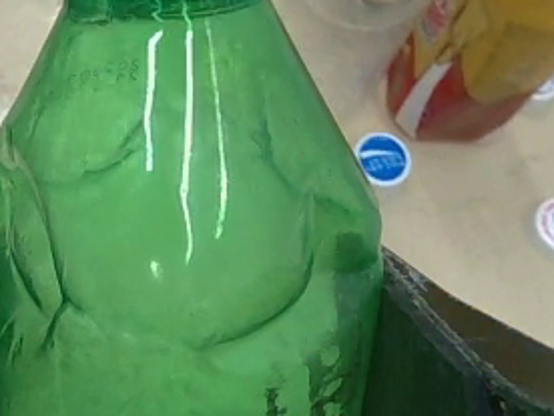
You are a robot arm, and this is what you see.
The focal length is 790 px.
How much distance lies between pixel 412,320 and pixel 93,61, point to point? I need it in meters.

Approximately 0.052 meters.

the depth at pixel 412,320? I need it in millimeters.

Roughly 104 millimeters from the viewpoint.

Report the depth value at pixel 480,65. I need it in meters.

Approximately 0.347 meters.

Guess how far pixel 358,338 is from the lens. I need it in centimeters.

Approximately 11.4 centimeters.

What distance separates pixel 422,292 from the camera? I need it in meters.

Depth: 0.115 meters.

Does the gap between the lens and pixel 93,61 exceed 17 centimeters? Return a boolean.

false

